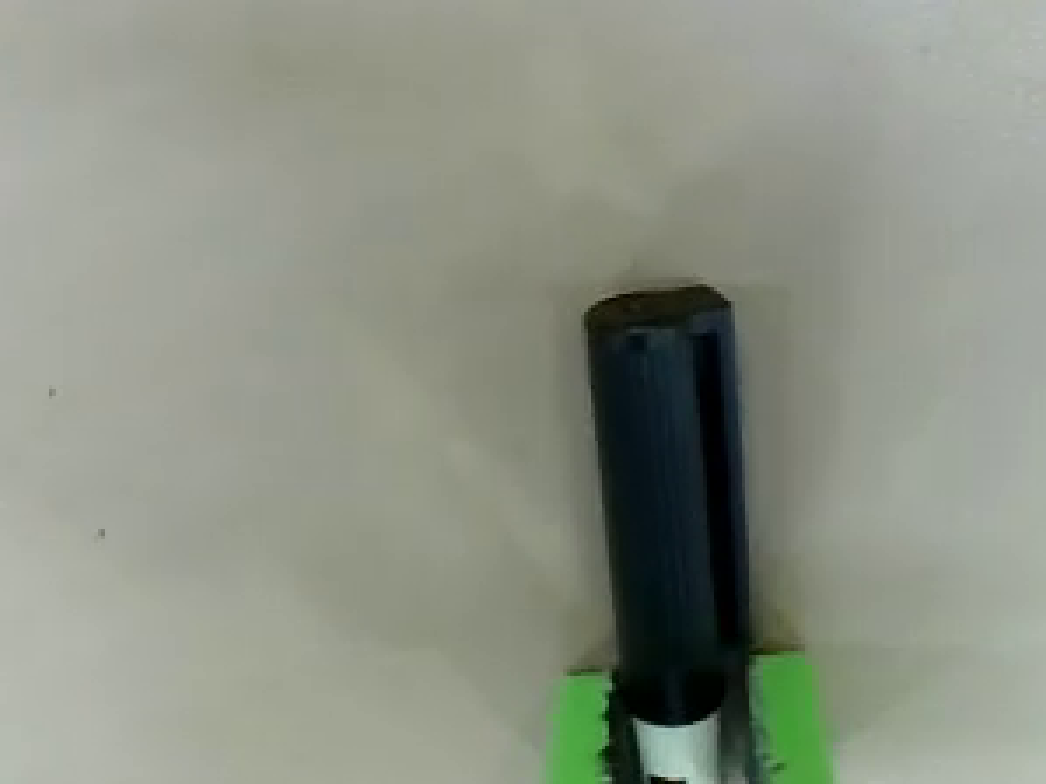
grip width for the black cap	15 millimeters
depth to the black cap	127 millimeters
